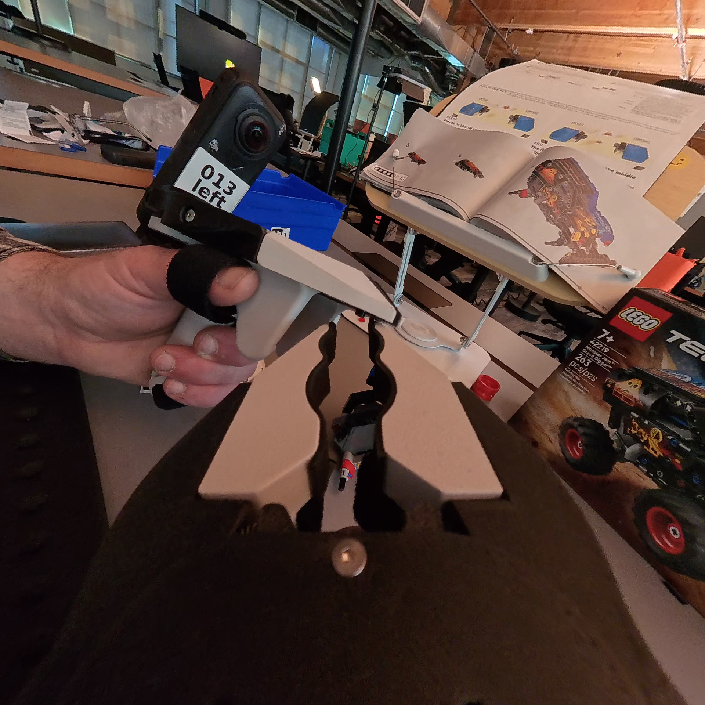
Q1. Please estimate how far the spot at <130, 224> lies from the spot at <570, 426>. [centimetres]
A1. 66.9 centimetres

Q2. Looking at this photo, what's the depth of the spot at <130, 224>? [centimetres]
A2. 47.4 centimetres

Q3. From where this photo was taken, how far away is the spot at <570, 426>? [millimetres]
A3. 308 millimetres

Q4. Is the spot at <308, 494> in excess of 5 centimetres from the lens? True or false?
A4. True

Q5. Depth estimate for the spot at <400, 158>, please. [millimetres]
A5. 419 millimetres

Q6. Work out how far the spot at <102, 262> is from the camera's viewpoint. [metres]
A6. 0.153 metres

